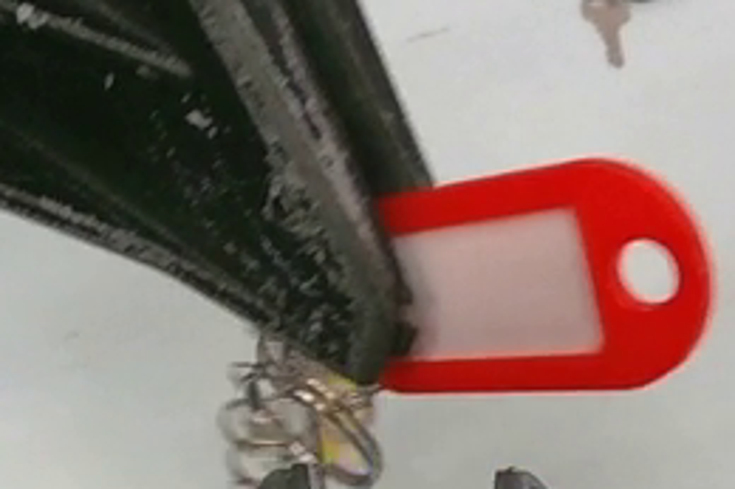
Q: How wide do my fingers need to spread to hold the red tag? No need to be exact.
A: Roughly 0.02 meters
